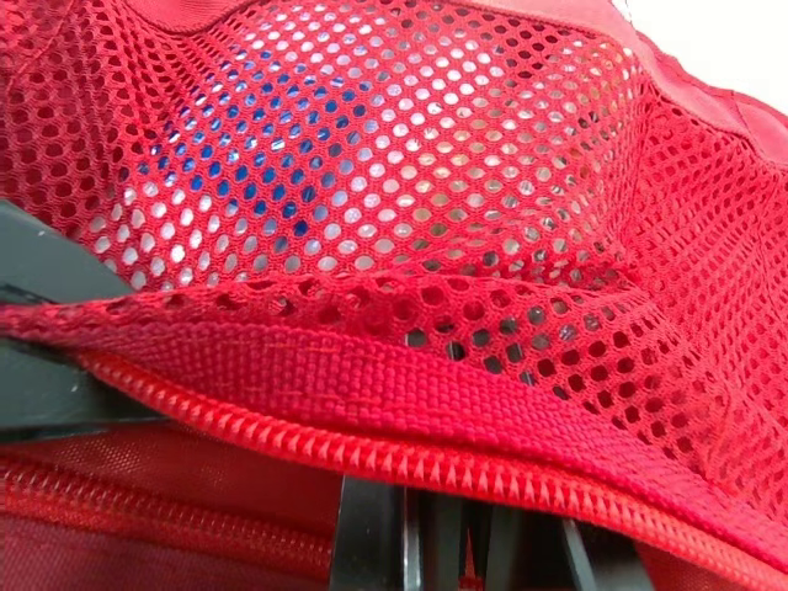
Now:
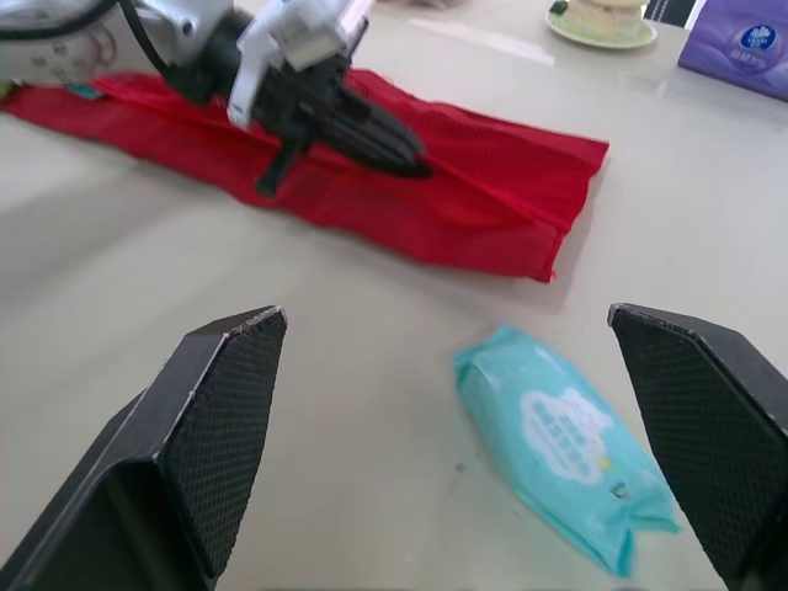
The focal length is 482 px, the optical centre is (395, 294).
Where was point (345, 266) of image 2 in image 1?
out of view
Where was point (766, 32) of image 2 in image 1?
out of view
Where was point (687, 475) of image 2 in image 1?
on the gripper
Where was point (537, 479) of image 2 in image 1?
out of view
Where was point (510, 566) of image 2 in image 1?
out of view
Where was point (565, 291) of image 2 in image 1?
out of view
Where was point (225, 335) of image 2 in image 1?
on the gripper
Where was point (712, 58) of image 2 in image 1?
out of view
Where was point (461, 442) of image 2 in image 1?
out of view
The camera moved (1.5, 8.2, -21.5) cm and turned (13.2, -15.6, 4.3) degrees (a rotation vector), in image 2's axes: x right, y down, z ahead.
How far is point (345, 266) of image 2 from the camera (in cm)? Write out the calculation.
Match in image 1: out of view, so can't triangulate
Depth: about 27.0 cm
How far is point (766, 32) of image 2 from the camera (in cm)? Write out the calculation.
Match in image 1: out of view, so can't triangulate
Depth: about 42.1 cm
